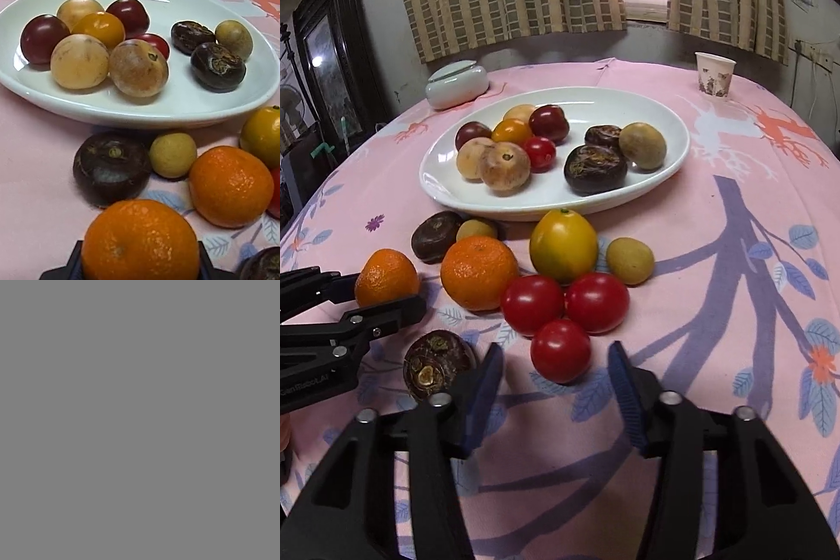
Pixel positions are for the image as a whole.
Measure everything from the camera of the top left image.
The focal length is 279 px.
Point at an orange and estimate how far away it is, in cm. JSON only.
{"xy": [141, 258], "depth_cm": 9.0}
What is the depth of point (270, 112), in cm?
15.4
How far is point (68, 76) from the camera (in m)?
0.169
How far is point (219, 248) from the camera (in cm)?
13.9
